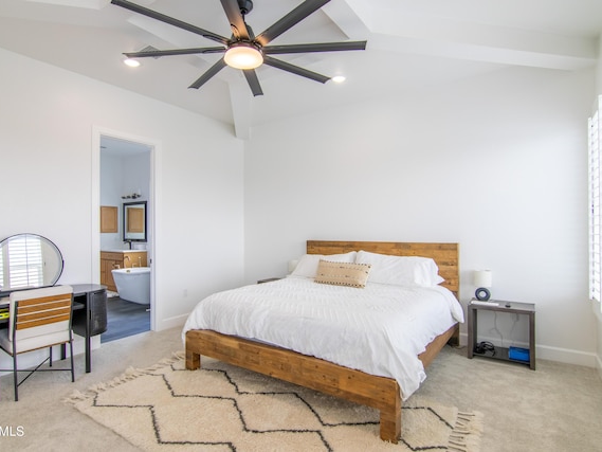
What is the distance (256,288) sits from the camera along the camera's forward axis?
3.42m

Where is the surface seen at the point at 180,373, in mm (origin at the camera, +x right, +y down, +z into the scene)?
(-1063, 1293, 3023)

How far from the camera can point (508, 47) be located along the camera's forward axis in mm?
2970

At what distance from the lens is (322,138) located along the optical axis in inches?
194

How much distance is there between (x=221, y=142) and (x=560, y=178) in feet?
13.9

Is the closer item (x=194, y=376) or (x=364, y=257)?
(x=194, y=376)

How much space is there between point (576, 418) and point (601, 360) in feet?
3.28

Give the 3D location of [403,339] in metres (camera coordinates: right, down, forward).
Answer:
(0.65, 0.72, 2.25)

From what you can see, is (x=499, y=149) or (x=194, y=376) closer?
(x=194, y=376)

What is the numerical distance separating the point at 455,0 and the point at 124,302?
6193mm

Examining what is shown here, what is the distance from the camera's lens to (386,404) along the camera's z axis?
6.86ft

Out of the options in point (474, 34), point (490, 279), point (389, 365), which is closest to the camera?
point (389, 365)

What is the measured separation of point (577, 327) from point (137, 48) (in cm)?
484

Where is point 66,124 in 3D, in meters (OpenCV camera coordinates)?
(-2.43, -1.05, 3.50)

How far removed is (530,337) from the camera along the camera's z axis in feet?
10.5

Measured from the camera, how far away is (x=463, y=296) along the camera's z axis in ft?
12.7

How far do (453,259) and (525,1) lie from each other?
7.80ft

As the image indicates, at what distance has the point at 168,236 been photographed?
4522mm

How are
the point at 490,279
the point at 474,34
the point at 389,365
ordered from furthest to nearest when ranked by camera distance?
1. the point at 490,279
2. the point at 474,34
3. the point at 389,365

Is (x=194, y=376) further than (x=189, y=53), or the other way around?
(x=194, y=376)

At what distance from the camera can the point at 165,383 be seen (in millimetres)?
2818

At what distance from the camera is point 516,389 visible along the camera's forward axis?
2825 mm

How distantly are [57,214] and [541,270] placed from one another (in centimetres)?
485
